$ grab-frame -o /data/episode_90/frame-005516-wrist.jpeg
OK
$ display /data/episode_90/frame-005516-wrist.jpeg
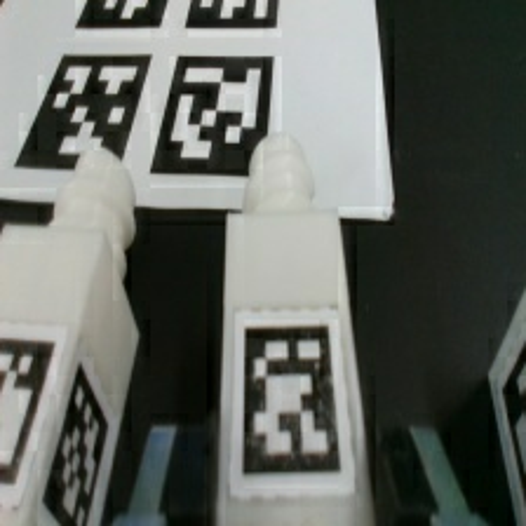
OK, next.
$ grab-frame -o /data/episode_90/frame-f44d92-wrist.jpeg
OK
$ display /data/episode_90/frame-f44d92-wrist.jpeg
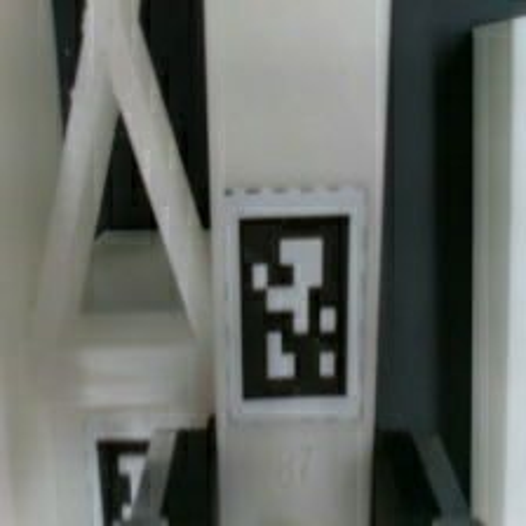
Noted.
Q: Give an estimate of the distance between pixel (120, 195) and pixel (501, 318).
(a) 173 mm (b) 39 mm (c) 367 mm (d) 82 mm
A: a
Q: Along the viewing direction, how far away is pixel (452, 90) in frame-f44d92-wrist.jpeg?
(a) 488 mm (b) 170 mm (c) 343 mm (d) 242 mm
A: b
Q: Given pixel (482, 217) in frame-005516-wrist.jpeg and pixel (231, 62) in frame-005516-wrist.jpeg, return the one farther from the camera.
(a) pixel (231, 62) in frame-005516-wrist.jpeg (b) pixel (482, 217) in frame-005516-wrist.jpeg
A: a
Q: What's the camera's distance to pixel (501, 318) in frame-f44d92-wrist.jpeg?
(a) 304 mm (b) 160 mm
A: b
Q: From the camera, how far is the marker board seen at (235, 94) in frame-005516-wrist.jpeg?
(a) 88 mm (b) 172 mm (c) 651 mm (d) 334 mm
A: b
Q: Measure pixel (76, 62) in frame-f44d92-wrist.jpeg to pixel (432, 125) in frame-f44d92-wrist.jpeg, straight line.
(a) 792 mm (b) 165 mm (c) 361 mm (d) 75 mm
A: b
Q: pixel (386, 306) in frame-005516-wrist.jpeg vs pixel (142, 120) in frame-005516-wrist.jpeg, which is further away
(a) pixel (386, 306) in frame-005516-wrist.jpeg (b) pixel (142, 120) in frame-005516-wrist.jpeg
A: b
